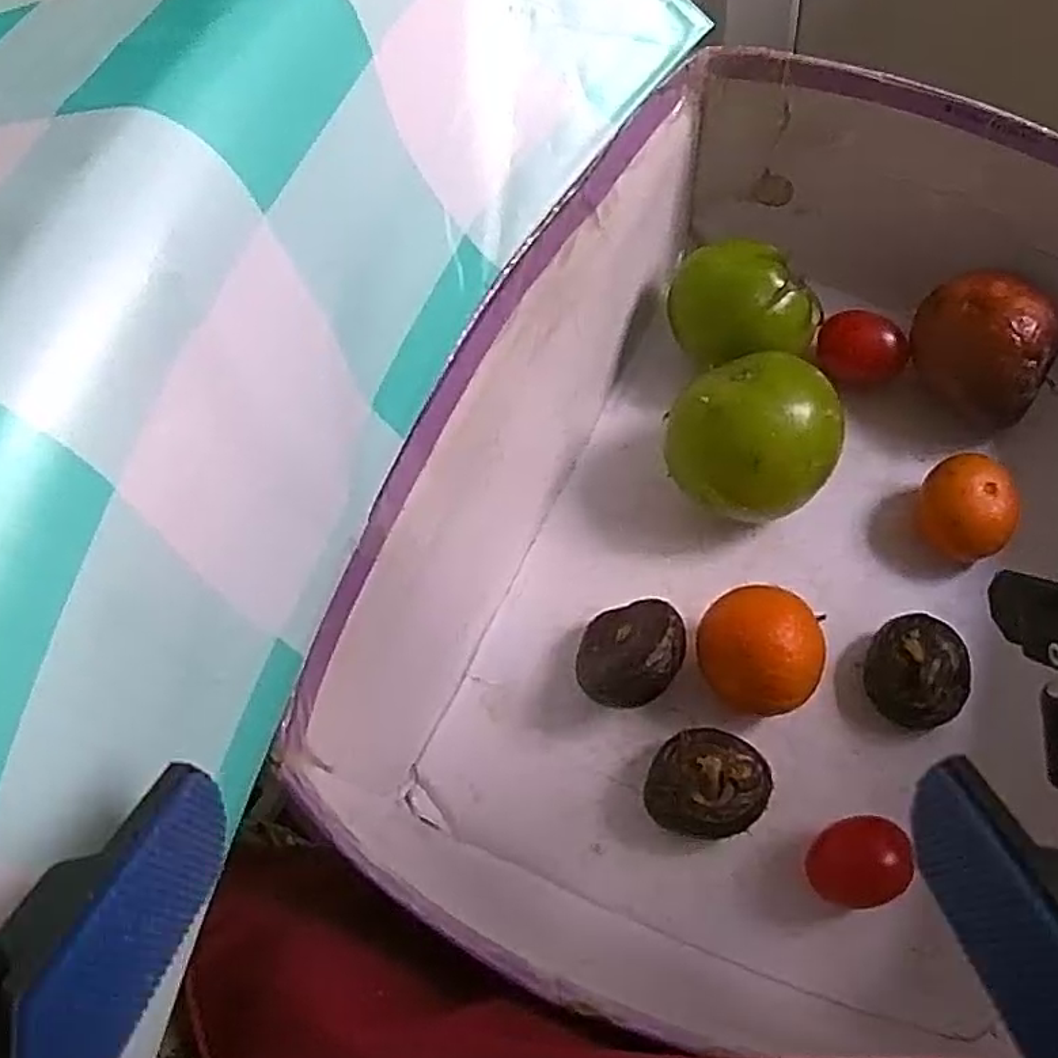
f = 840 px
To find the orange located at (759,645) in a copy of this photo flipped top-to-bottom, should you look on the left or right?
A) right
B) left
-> A
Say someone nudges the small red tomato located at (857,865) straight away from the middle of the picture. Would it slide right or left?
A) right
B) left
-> A
